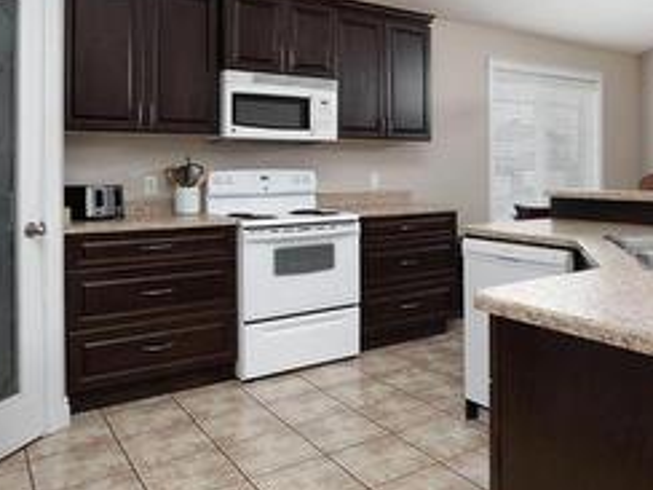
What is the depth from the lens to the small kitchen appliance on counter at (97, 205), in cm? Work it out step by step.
Edge pixels: (63, 202), (124, 202)
True size across the view ~ 30.7 cm
Size in pixels = 124 - 63 = 61 px
Focal length ~ 630 px
Depth = focal length * true size / size in pixels = 630 * 30.7 / 61 = 317.1 cm
